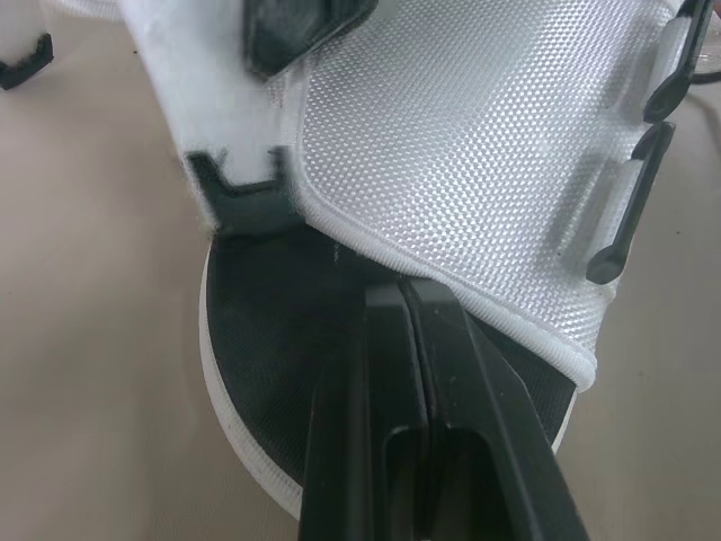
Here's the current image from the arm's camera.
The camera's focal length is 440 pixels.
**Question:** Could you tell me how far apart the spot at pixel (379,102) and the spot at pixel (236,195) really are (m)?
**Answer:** 0.040m

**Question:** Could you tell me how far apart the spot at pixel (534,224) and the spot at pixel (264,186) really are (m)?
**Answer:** 0.064m

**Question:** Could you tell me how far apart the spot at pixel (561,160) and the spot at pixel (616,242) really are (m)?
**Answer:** 0.026m

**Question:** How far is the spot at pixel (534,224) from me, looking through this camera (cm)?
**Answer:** 10.6cm

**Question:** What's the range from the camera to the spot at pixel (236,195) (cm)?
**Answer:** 8.8cm

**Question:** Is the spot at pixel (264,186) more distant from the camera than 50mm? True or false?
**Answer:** True

